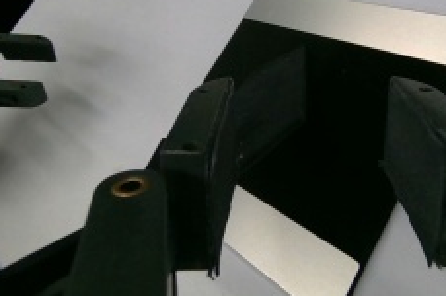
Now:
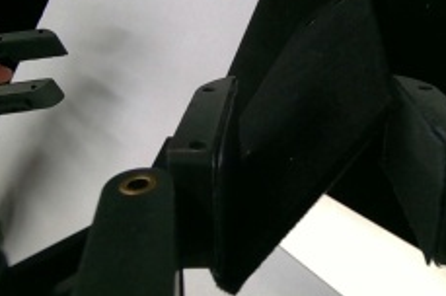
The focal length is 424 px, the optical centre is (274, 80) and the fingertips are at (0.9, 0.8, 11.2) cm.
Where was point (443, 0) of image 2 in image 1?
[353, 69]
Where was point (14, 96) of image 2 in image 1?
[3, 91]
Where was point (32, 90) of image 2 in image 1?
[21, 89]
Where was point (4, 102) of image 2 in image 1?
out of view
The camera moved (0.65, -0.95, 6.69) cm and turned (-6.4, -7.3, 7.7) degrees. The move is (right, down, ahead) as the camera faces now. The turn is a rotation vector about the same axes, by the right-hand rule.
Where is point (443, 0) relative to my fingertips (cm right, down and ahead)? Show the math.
Match in image 1: (353, 69)
Lens distortion: small
Without the rotation = (353, 69) rotated by (6.4, 7.3, -7.7) degrees = (406, 5)
Parallax in x = 406 - 443 = -37 px
Pixels from centre = 406 - 274 = 132 px
Depth = (focal length × move right - pixels from centre × move ahead) / parallax = (424 × 0.65 - 132 × 6.69) / (-37) = (275.6 - 883.08) / (-37) = -607.48 / (-37) = 16.4 cm
Right of the camera = (x - centre x) × depth / focal length = (443 - 274) × 16.4 / 424 = 6.5 cm
Down from the camera = (y - centre y) × depth / focal length = (0 - 80) × 16.4 / 424 = -3.1 cm
From the fingertips = (right, down, depth) - fingertips = (6.5, -3.1, 16.4) - (0.9, 0.8, 11.2) = (5.6, -3.9, 5.2) cm
Between the fingers? no
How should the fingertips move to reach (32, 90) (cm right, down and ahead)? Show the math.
Match in image 1: (21, 89)
Lens distortion: small
Without the rotation = (21, 89) rotated by (6.4, 7.3, -7.7) degrees = (90, 71)
Parallax in x = 90 - 32 = 58 px
Pixels from centre = 90 - 274 = -184 px
Depth = (focal length × move right - pixels from centre × move ahead) / parallax = (424 × 0.65 - (-184) × 6.69) / 58 = (275.6 - (-1230.96)) / 58 = 1506.56 / 58 = 26.0 cm
Right of the camera ≈ -15.0 cm
Down from the camera ≈ 0.6 cm
From the fingertips = (right, down, depth) - fingertips = (-15.0, 0.6, 26.0) - (0.9, 0.8, 11.2) = (-15.9, -0.2, 14.8) cm
Between the fingers? no
